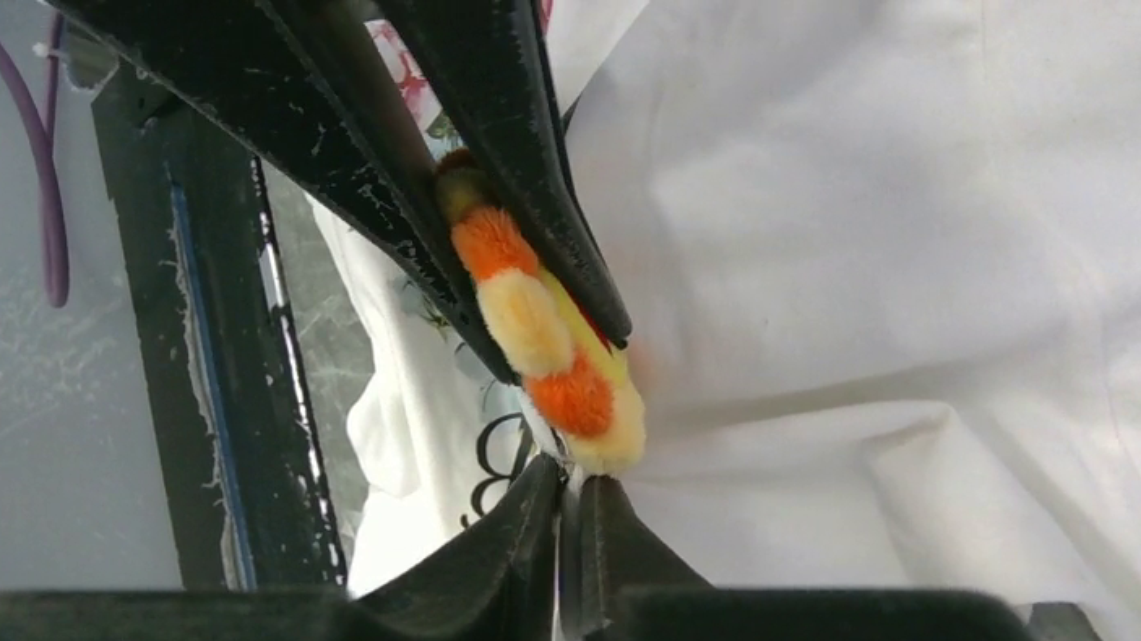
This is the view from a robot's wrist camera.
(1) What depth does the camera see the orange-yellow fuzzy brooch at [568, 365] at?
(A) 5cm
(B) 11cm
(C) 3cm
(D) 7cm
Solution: (B)
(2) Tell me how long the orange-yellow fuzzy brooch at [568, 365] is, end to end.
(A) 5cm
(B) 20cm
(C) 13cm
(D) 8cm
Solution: (A)
